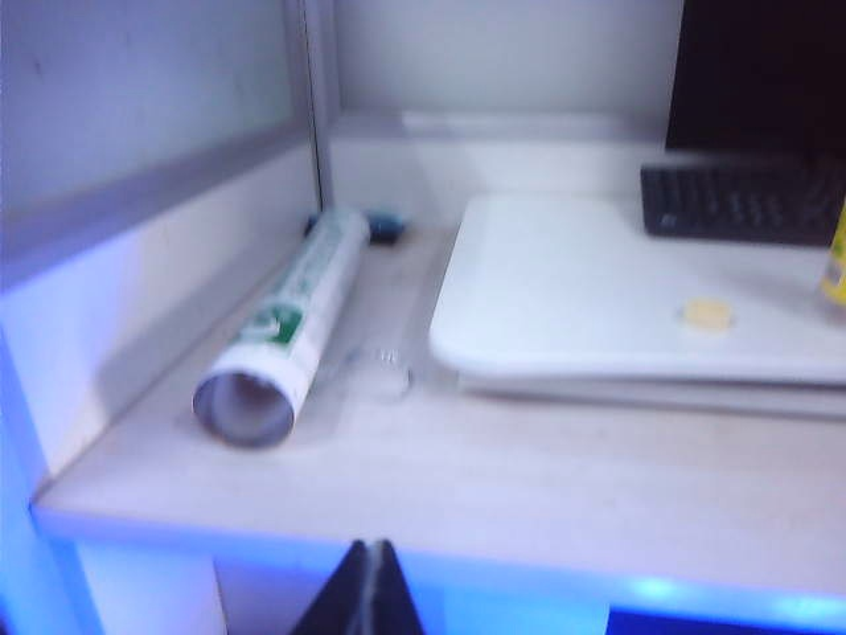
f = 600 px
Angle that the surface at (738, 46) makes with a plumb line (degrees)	0°
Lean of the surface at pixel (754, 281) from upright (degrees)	89°
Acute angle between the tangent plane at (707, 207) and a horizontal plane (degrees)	17°
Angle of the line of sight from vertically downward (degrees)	64°
